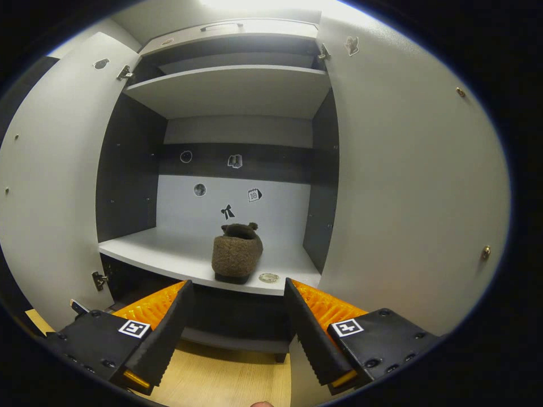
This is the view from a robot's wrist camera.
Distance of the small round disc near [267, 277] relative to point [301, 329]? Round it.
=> 22 cm
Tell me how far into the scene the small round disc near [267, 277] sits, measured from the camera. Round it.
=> 30 cm
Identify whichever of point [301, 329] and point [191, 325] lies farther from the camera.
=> point [191, 325]
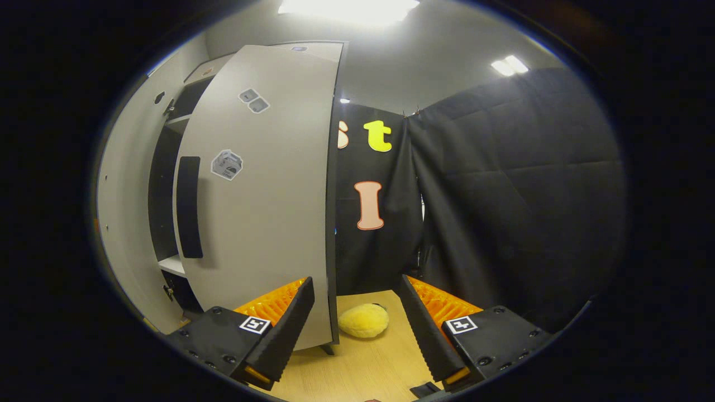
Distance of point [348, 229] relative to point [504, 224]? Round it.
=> 78 cm
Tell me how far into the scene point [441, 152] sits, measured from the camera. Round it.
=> 88 cm
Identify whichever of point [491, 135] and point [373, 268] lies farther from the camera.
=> point [373, 268]
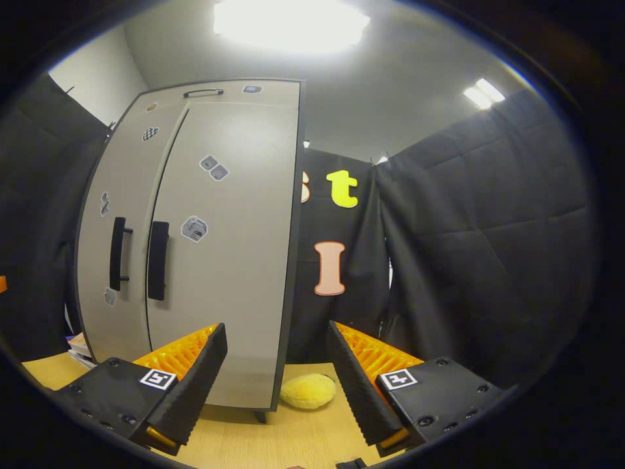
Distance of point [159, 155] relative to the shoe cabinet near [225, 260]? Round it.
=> 31 cm
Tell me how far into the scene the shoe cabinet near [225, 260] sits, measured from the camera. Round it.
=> 33 cm
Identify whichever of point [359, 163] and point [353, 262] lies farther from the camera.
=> point [359, 163]
